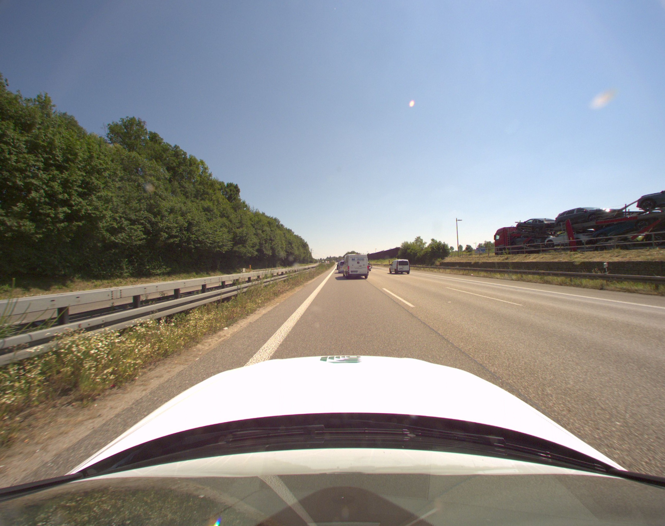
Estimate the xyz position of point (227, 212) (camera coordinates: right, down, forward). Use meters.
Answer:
(-23.69, -10.37, 53.63)

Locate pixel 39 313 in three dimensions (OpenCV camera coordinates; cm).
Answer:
(-373, 64, 311)

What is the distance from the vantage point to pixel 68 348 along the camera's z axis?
331 centimetres

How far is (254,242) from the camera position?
66087 mm

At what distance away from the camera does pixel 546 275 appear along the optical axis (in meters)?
16.6

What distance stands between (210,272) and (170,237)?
46.1ft

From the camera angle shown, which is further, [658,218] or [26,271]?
[26,271]

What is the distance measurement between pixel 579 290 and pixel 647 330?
346 inches

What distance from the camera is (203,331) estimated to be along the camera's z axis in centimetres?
547

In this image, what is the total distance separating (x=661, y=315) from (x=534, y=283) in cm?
1010

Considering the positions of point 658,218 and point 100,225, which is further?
point 100,225

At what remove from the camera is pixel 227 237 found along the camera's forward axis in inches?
2036

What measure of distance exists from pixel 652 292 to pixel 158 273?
45.6 metres

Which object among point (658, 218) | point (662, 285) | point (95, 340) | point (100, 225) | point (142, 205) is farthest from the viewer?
point (142, 205)

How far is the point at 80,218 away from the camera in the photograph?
24358 millimetres

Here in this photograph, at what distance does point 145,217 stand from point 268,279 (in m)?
29.9

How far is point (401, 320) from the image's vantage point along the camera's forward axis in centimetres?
654

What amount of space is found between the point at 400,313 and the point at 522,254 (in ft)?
79.1

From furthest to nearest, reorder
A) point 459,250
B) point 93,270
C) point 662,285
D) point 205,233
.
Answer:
point 205,233 → point 459,250 → point 93,270 → point 662,285

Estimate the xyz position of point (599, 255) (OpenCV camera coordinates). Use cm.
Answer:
(1762, -37, 1674)

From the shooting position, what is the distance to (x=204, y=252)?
151 feet

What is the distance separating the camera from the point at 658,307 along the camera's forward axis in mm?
7785

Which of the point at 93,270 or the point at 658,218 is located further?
the point at 93,270
